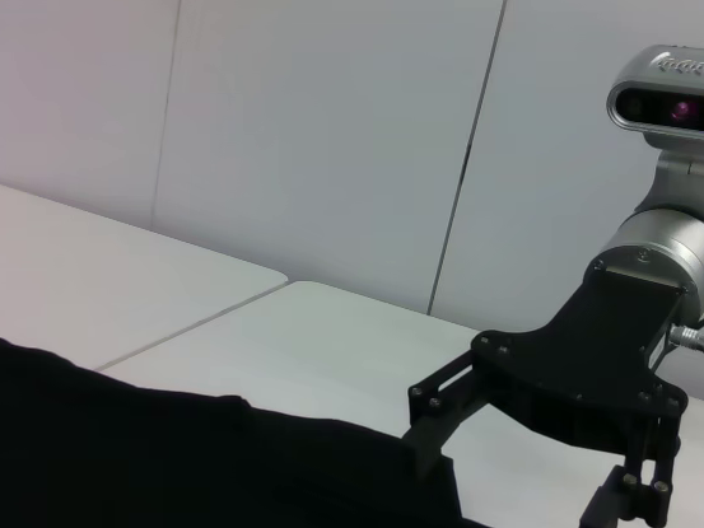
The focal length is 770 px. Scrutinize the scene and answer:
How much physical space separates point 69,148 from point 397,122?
43.4 cm

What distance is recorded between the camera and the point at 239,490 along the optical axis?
45.5cm

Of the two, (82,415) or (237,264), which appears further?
(237,264)

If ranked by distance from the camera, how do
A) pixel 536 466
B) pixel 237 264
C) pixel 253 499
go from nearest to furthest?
1. pixel 253 499
2. pixel 536 466
3. pixel 237 264

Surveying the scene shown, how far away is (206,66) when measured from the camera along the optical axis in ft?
3.014

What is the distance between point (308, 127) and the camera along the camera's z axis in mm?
894

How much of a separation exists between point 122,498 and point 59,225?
55.1 cm

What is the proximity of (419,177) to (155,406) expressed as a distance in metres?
0.441

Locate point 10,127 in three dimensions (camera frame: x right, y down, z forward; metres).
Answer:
(-0.440, -0.176, 1.022)

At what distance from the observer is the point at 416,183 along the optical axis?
86.7cm

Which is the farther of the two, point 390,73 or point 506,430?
point 390,73

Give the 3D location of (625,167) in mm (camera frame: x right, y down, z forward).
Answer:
(277, -98, 787)

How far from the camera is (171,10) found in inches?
36.08

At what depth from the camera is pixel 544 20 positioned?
30.75 inches

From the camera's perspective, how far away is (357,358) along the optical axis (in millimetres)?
708

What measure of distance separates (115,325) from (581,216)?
47.7cm

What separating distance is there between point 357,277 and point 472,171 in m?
0.187

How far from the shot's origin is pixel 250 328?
2.374ft

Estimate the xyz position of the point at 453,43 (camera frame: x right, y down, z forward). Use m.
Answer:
(0.106, -0.230, 0.818)

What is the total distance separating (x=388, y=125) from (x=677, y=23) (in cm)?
30.3

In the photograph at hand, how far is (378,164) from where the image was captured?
877 mm

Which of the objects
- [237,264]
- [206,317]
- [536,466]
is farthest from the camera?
[237,264]

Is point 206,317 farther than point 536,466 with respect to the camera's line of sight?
Yes
